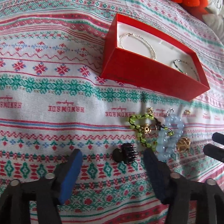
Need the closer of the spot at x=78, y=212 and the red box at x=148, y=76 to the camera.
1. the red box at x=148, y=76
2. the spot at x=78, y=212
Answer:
2
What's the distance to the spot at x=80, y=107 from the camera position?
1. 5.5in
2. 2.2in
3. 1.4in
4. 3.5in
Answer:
1
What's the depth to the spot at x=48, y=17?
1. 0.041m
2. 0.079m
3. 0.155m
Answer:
3
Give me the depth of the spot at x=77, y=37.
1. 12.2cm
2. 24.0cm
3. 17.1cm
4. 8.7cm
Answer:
3
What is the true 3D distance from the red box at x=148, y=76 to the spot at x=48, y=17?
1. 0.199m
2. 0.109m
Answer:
1
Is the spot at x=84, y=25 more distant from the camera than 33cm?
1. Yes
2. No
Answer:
2
